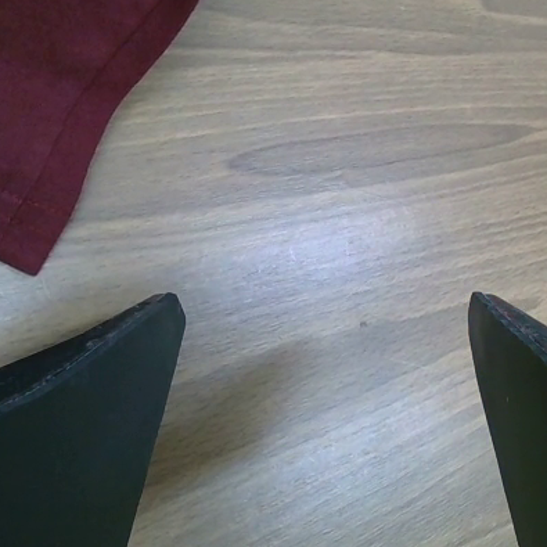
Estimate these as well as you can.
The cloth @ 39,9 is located 10 centimeters from the end effector's fingertips.
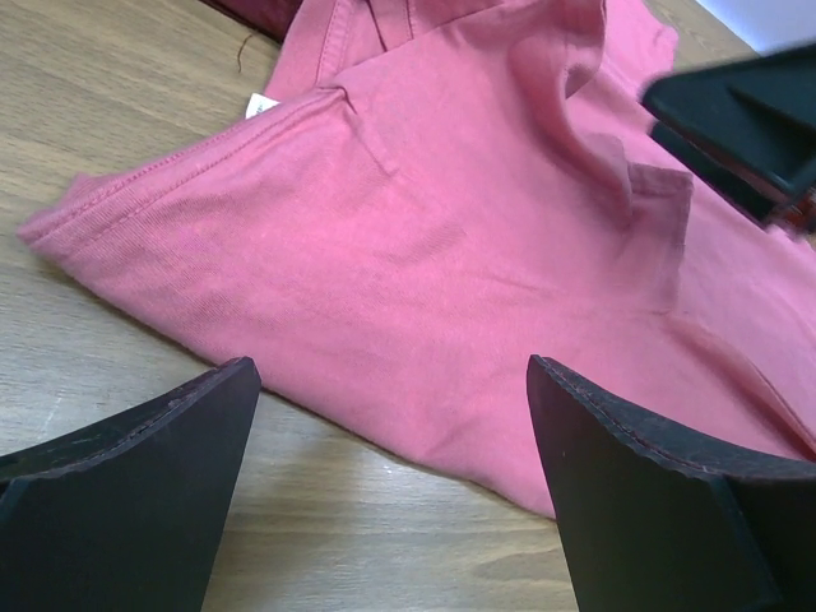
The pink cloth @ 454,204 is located 12 centimeters from the end effector's fingertips.
